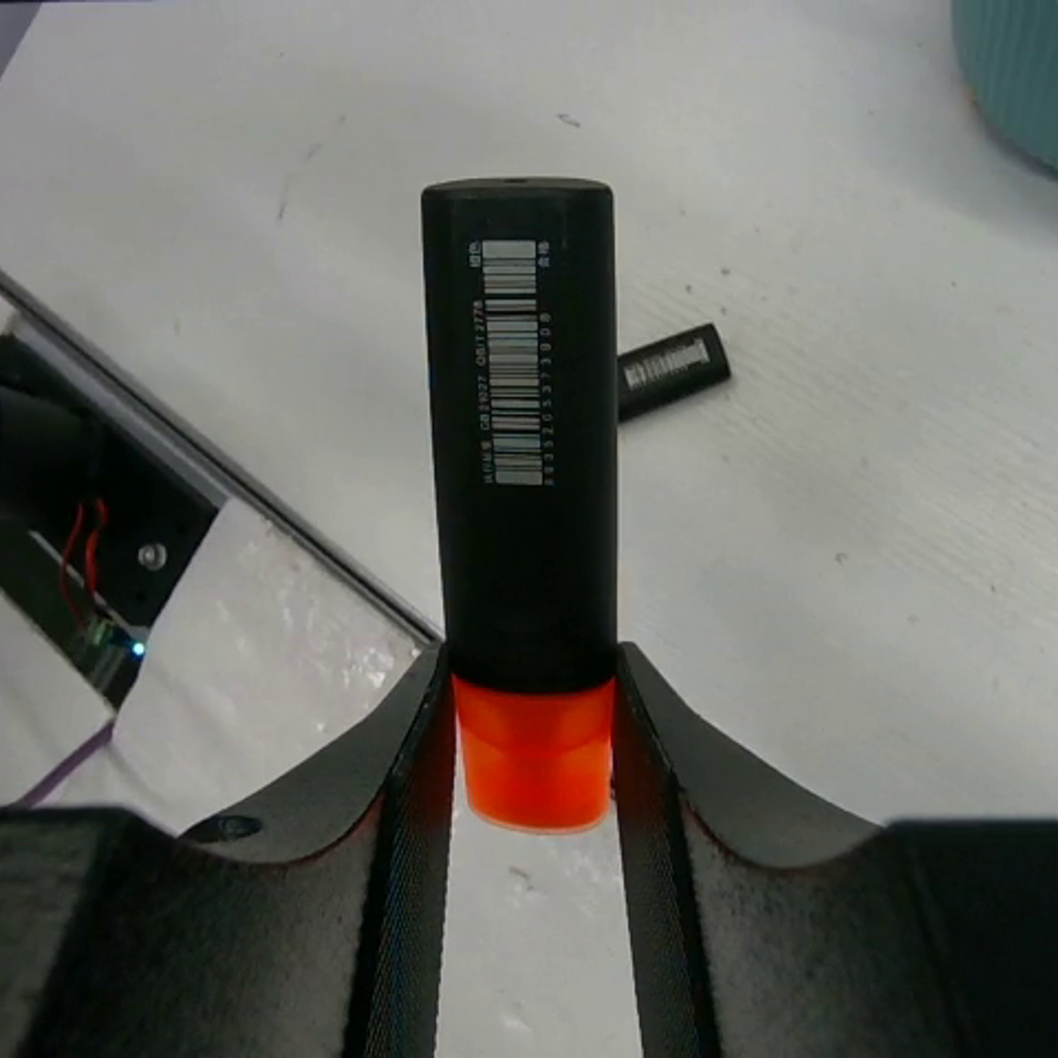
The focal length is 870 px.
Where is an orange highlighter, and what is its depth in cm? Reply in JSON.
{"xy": [519, 252], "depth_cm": 10.4}
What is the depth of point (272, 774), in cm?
38.2
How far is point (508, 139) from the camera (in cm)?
39.1
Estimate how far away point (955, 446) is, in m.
0.304
